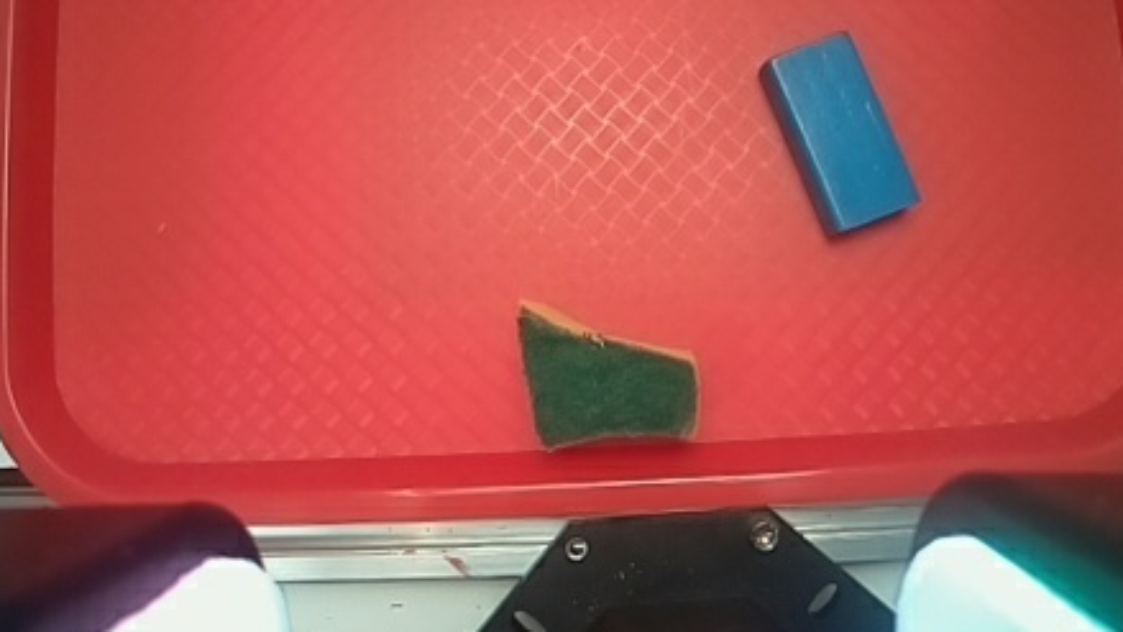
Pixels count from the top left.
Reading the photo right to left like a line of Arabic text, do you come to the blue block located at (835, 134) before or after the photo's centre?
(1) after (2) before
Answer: 2
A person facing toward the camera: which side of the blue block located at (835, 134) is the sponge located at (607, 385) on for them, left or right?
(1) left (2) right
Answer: 2
